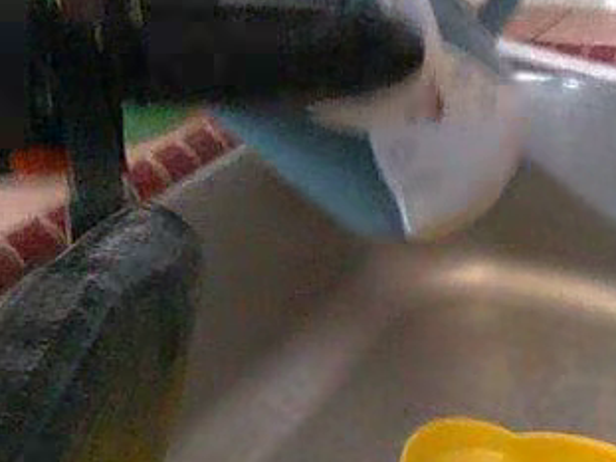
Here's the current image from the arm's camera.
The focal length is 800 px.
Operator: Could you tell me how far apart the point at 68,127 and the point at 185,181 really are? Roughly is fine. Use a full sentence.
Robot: The distance separating the point at 68,127 and the point at 185,181 is roughly 22 cm.
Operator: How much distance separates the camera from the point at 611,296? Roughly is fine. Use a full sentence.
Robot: From where the picture was taken, the point at 611,296 is about 44 cm away.
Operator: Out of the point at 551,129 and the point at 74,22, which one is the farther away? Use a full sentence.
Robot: For the point at 551,129 versus the point at 74,22, the deeper object is the point at 551,129.
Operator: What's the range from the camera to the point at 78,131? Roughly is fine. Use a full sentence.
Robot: The estimated depth of the point at 78,131 from the camera is 16 cm.
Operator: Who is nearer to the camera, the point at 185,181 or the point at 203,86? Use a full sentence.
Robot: In the depth comparison of the point at 185,181 and the point at 203,86, the closer one is the point at 203,86.
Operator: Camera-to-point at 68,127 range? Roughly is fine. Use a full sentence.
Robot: The camera sees the point at 68,127 at a depth of 16 cm.
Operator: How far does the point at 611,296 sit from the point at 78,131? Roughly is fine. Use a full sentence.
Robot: The distance of the point at 78,131 from the point at 611,296 is about 36 cm.
